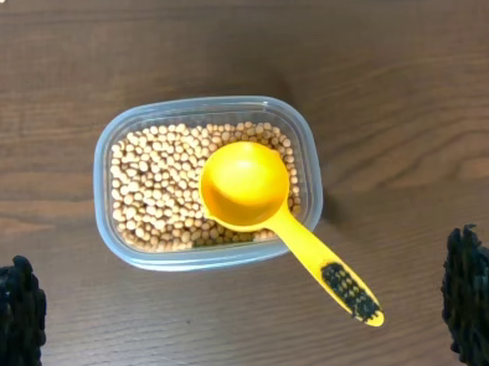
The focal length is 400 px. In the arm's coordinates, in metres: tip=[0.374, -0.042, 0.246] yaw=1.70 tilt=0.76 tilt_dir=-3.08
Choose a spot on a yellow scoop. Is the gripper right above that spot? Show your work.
Yellow scoop: at (246, 185)
Where the gripper would land: (211, 284)
Error right in the image ≈ 0.023 m
Error up in the image ≈ 0.071 m
Image right, in the arm's axes = (cos(yaw), sin(yaw)) = (cos(1.70), sin(1.70)) = (-0.129, 0.992)
Image up, in the arm's axes = (-sin(yaw), cos(yaw)) = (-0.992, -0.129)
Move = error right × image right + error up × image up = 0.023 × (-0.129, 0.992) + 0.071 × (-0.992, -0.129) = (-0.073, 0.014) m
Goal = tip + move = (0.374, -0.042) + (-0.073, 0.014) = (0.301, -0.028) m
Distance to move = √((-0.073)² + 0.014²) = 0.074 m
Lined up (within 0.02 m)? 0.074 ≥ 0.02, so no
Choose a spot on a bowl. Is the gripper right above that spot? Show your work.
Bowl: at (221, 109)
Where the gripper would land: (211, 284)
Error right in the image ≈ 0.004 m
Error up in the image ≈ 0.126 m
Image right, in the arm's axes = (cos(yaw), sin(yaw)) = (cos(1.70), sin(1.70)) = (-0.129, 0.992)
Image up, in the arm's axes = (-sin(yaw), cos(yaw)) = (-0.992, -0.129)
Move = error right × image right + error up × image up = 0.004 × (-0.129, 0.992) + 0.126 × (-0.992, -0.129) = (-0.126, -0.012) m
Goal = tip + move = (0.374, -0.042) + (-0.126, -0.012) = (0.248, -0.054) m
Distance to move = √((-0.126)² + (-0.012)²) = 0.127 m
Lined up (within 0.02 m)? 0.127 ≥ 0.02, so no
